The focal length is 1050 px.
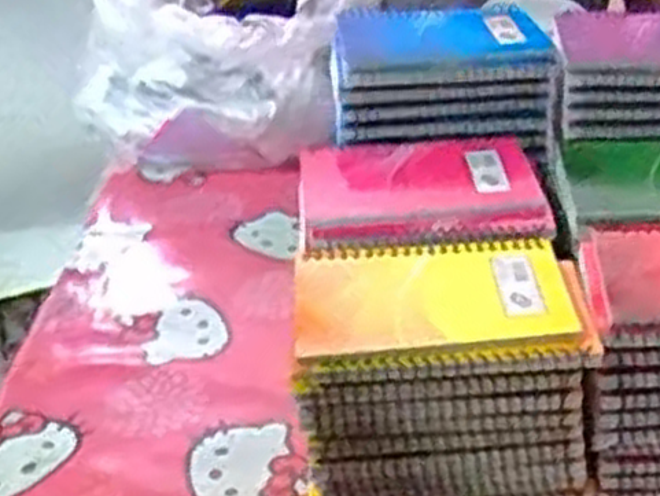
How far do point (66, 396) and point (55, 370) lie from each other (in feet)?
0.122

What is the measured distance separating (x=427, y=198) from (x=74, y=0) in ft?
2.146

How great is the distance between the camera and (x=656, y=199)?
2.007ft

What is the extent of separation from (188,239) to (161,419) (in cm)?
22.2

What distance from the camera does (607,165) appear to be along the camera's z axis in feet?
2.076

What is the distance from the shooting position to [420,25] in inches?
26.57

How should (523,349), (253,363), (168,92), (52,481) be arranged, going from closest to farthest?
(523,349), (52,481), (253,363), (168,92)

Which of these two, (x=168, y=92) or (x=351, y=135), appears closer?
(x=351, y=135)

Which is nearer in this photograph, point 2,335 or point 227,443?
point 227,443

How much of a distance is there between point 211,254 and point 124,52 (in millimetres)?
248

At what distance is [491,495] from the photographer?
51.7 centimetres

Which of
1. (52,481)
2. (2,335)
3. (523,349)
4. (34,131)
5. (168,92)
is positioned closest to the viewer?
(523,349)

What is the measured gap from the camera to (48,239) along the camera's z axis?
1184mm

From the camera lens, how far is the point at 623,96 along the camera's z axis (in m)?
0.626

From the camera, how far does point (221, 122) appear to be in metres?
0.964

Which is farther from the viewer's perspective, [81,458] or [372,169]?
[81,458]

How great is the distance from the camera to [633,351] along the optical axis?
1.580 ft

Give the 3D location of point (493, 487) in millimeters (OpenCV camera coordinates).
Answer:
(80, 117, 514)

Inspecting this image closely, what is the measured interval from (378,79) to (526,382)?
243 mm

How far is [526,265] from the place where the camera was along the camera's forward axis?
0.525 m

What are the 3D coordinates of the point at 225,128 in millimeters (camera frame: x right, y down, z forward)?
(-91, -108, 964)

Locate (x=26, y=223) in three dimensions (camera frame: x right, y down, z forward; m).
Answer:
(-0.321, -0.028, 1.194)

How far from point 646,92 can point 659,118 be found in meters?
0.018
